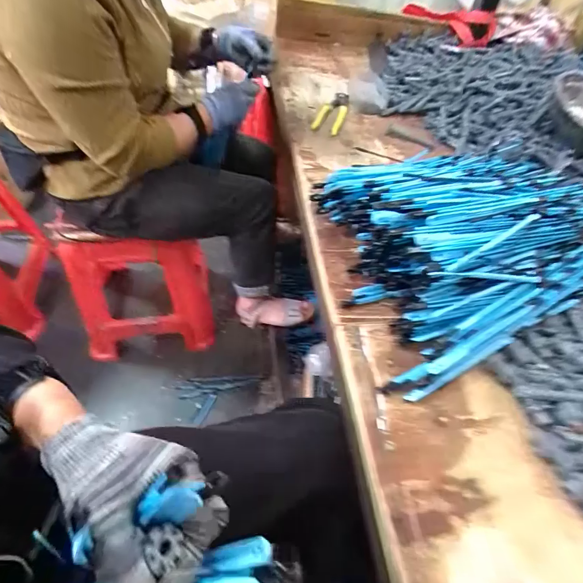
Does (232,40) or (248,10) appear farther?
(248,10)

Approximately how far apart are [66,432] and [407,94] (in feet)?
2.899

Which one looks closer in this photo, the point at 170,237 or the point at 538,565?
the point at 538,565

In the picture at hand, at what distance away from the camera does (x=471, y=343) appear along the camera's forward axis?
1.208ft

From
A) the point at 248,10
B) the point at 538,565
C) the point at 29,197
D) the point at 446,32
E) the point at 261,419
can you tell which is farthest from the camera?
the point at 248,10

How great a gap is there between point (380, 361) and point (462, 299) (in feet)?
0.381

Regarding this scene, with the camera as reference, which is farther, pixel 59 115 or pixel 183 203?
pixel 183 203

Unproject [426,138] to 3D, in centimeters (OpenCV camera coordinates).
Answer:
(26.3, -29.9, 68.7)

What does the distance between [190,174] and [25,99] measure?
0.976 ft

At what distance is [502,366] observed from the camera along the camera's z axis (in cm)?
37.5

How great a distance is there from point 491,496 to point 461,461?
0.111 ft

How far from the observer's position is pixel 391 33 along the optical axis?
38.91 inches

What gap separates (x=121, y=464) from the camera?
22.7 cm

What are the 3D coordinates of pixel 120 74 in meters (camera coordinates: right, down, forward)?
(-0.253, -0.322, 0.523)

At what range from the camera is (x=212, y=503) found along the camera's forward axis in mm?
255

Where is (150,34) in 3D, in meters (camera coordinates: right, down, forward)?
(-0.249, -0.454, 0.623)

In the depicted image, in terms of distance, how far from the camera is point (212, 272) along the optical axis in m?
1.362

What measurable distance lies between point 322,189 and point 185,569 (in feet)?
1.525

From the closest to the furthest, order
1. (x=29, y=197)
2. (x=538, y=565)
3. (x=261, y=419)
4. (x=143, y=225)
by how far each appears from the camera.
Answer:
1. (x=538, y=565)
2. (x=261, y=419)
3. (x=143, y=225)
4. (x=29, y=197)

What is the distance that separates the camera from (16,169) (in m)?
0.686

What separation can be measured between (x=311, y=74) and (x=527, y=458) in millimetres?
855

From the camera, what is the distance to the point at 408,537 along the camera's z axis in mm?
280

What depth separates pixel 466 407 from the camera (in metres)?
0.355
